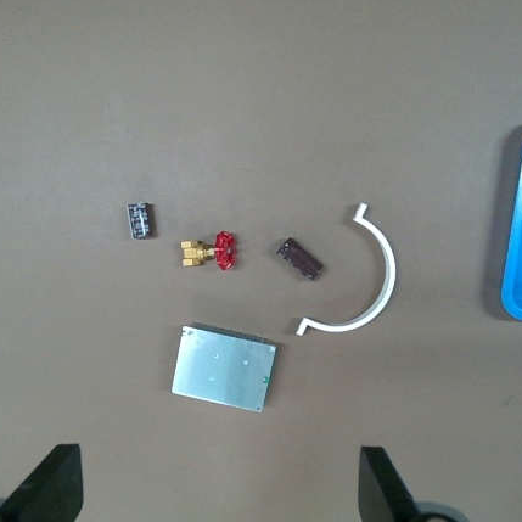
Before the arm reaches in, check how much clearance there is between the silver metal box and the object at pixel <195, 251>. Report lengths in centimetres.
around 8.0 centimetres
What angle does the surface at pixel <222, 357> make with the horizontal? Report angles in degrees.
around 1 deg
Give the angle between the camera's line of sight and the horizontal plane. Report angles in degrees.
around 85 deg
